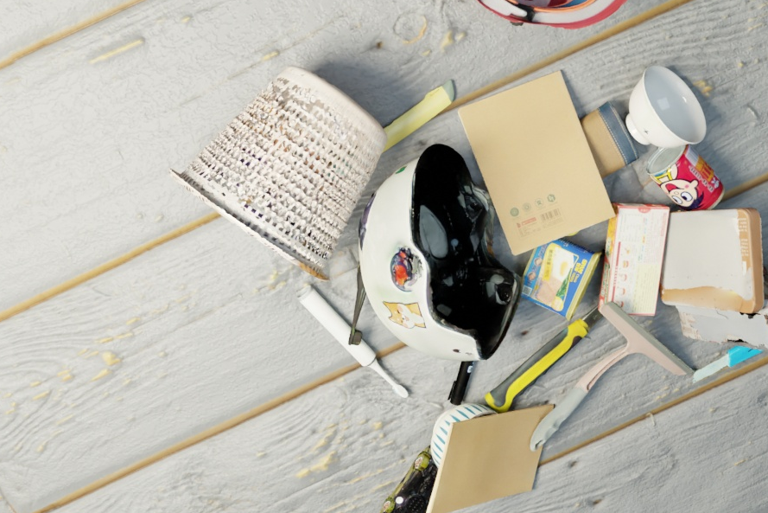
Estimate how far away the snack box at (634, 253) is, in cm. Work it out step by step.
Opposite edges: (643, 204), (628, 314)
Physical span ≈ 15.4 cm
Apparent span = √((643 - 628)² + (314 - 204)²) = 111 px
Focal length ≈ 790 px
Distance = focal length · physical span / apparent span = 790 · 15.4 / 111 = 109.6 cm
